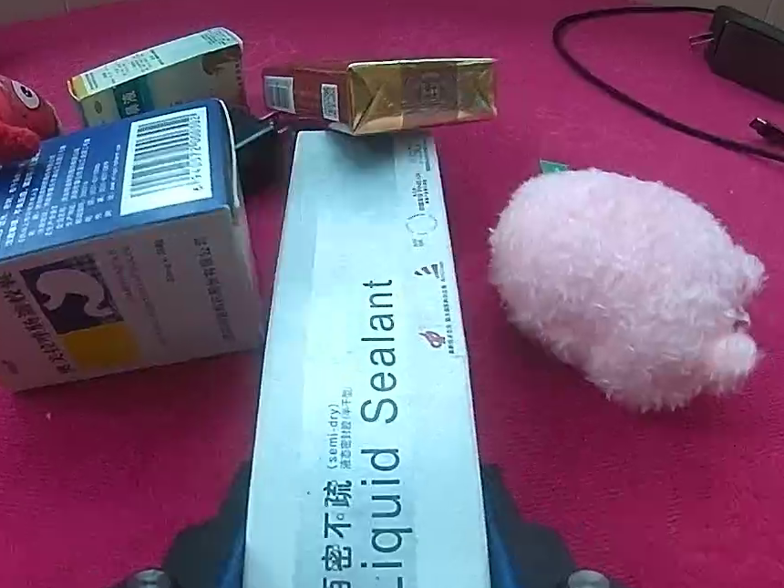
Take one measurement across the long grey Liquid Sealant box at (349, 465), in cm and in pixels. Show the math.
True span ≈ 4.2 cm
Endpoints: (252, 465), (478, 465)
Apparent span = 478 - 252 = 226 px
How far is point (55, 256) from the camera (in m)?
0.11
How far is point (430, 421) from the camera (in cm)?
10.6
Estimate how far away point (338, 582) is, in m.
0.09
